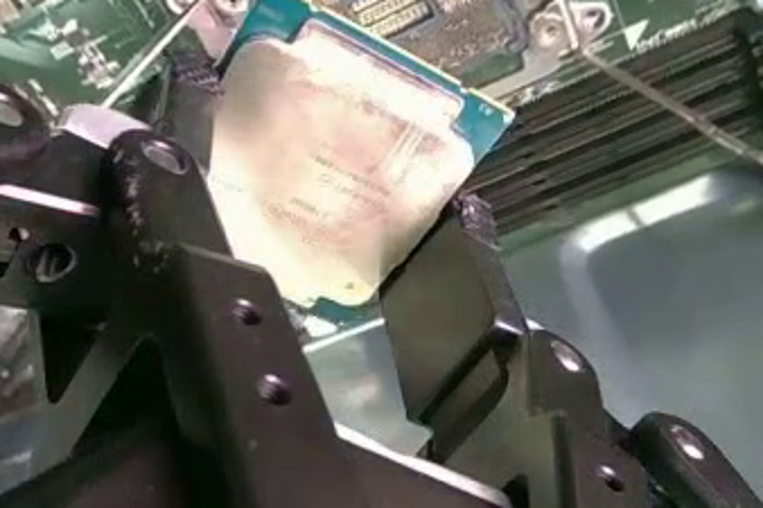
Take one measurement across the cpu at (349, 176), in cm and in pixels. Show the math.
Real span ≈ 4.1 cm
Endpoints: (218, 101), (432, 223)
Apparent span = √((432 - 218)² + (223 - 101)²) = 246 px
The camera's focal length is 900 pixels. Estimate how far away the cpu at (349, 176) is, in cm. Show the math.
Depth = focal length × real span / apparent span = 900 × 4.1 / 246 = 15.0 cm
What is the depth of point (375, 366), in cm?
27.7
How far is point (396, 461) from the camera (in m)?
0.089
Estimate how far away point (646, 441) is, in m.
0.111
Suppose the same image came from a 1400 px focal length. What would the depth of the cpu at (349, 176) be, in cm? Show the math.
Depth = focal length × real span / apparent span = 1400 × 4.1 / 246 = 23.3 cm
